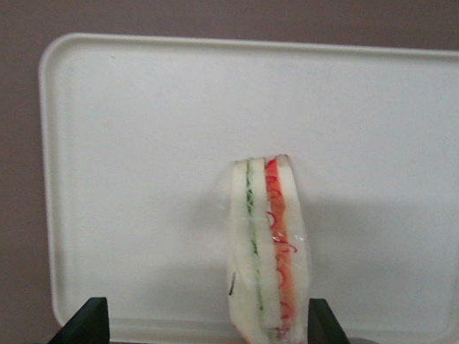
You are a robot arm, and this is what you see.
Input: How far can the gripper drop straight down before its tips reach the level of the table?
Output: 13.9 centimeters
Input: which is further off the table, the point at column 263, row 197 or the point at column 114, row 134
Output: The point at column 263, row 197
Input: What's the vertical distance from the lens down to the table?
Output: 29.0 centimeters
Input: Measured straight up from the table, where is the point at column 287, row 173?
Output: 1.8 centimeters
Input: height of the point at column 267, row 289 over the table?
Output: 6.8 centimeters
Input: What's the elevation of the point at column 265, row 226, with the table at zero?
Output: 5.0 centimeters
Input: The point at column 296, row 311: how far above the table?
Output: 6.9 centimeters
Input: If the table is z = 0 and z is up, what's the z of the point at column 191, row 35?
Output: 0.0 centimeters
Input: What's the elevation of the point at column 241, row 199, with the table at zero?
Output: 3.1 centimeters
